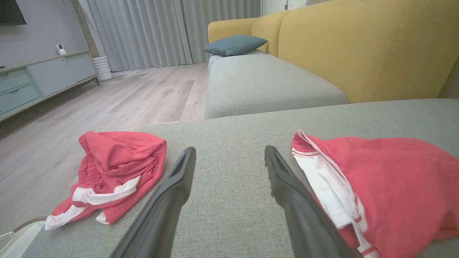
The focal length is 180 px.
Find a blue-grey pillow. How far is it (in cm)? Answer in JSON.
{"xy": [236, 45], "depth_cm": 158.7}
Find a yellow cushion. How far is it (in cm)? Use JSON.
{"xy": [377, 45], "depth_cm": 56.2}
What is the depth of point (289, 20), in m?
1.253
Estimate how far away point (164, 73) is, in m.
2.945
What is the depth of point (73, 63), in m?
2.121
